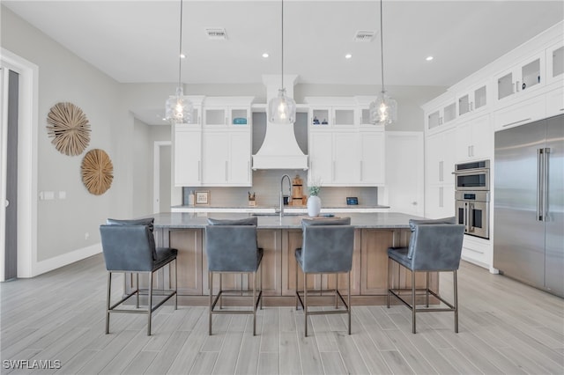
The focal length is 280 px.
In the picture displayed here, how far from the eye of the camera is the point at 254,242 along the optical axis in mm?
2256

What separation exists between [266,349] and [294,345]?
221 millimetres

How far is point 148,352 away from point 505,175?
4.48 m

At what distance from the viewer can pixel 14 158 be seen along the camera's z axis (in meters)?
3.57

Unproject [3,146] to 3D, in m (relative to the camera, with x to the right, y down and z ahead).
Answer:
(-3.49, -0.51, 3.45)

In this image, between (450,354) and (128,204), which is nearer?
(450,354)

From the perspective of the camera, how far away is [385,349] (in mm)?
2066

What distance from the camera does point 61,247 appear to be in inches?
162

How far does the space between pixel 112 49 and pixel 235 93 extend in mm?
2118

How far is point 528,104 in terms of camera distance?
3.37 metres

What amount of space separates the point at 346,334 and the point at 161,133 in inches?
267

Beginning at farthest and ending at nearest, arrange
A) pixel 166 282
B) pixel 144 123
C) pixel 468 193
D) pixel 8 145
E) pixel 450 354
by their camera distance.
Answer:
1. pixel 144 123
2. pixel 468 193
3. pixel 8 145
4. pixel 166 282
5. pixel 450 354

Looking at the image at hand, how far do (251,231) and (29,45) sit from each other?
397 cm

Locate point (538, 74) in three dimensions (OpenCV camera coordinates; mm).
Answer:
(3140, -1389, 3387)

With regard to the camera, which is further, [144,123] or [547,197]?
[144,123]

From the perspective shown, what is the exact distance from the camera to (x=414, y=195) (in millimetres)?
5629

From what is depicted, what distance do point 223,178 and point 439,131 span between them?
4.11 m

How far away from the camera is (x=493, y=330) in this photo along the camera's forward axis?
2342mm

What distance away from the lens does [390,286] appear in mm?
2824

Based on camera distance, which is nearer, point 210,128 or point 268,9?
point 268,9

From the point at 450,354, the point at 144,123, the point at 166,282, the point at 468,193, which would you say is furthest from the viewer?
the point at 144,123

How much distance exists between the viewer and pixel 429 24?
136 inches

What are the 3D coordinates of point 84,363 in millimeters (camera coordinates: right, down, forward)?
(-1354, 1210, 1891)
